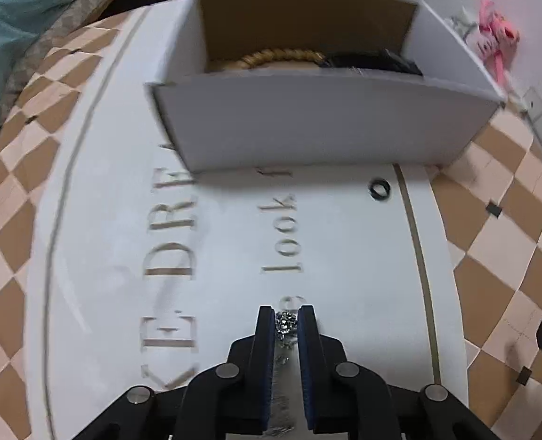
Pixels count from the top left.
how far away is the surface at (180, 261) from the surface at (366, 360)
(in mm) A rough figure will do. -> It comes to 107 millimetres.
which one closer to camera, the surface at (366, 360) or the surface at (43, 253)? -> the surface at (366, 360)
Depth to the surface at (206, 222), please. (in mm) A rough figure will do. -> Its depth is about 154 millimetres.
